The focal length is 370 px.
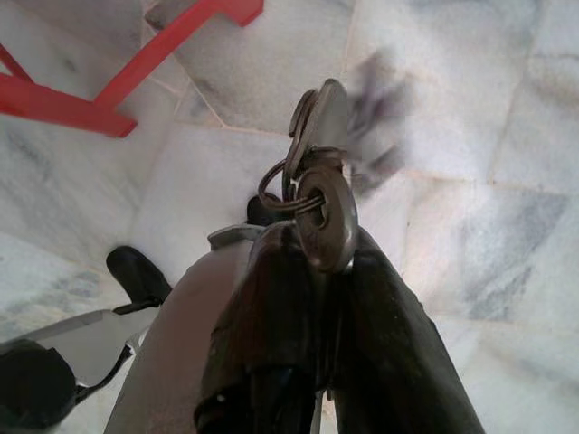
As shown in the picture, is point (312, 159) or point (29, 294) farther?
point (29, 294)

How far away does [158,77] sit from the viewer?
0.605 m

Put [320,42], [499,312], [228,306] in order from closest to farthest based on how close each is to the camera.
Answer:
[228,306] < [320,42] < [499,312]

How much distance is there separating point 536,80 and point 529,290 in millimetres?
378

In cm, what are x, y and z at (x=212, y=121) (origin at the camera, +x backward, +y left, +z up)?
(-62.0, 12.8, 15.6)

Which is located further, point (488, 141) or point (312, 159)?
point (488, 141)

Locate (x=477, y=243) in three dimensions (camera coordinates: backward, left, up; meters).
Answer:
(-0.665, -0.346, -0.054)

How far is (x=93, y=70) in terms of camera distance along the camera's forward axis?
24.05 inches

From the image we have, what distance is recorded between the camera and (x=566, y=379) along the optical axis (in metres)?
0.730

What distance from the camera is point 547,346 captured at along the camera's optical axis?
71.3 centimetres

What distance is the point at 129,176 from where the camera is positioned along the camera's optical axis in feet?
2.116

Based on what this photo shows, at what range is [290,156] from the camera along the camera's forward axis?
0.080 meters

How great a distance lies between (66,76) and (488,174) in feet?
2.426

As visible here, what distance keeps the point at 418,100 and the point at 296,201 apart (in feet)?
1.996

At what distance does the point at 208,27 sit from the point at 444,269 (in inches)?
23.21

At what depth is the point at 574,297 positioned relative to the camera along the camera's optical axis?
0.685 meters

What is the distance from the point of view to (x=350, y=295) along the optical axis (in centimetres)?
6.4

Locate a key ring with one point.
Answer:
(291, 206)
